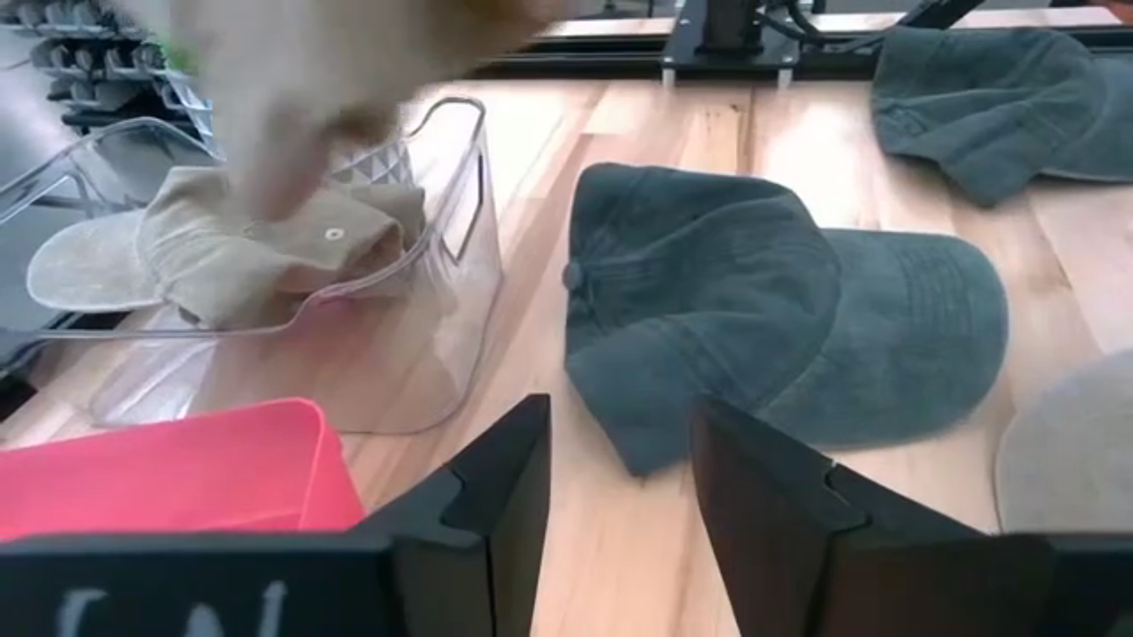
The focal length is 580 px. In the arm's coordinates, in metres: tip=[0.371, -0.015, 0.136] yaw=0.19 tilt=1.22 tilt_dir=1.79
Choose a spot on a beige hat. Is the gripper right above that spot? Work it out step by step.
Beige hat: pixel (183, 253)
Going straight down, the gripper lands: below the picture
Offset right in the picture ≈ -0.197 m
Offset up in the picture ≈ 0.154 m
Picture right, in the arm's axes = (cos(yaw), sin(yaw)) = (cos(0.19), sin(0.19)) = (0.982, 0.189)
Picture up, in the arm's axes = (-sin(yaw), cos(yaw)) = (-0.189, 0.982)
Move = offset right × picture right + offset up × picture up = -0.197 × (0.982, 0.189) + 0.154 × (-0.189, 0.982) = (-0.223, 0.114) m
New position = tip + move = (0.371, -0.015) + (-0.223, 0.114) = (0.148, 0.099) m
Length of the move = √((-0.223)² + 0.114²) = 0.250 m
Lined up (within 0.02 m)? 0.250 ≥ 0.02, so no
